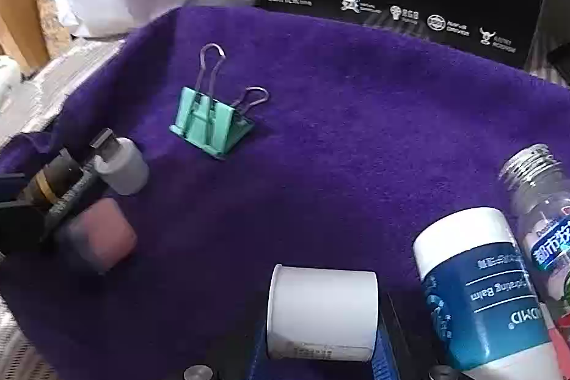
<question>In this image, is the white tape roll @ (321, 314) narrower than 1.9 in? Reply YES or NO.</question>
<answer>YES</answer>
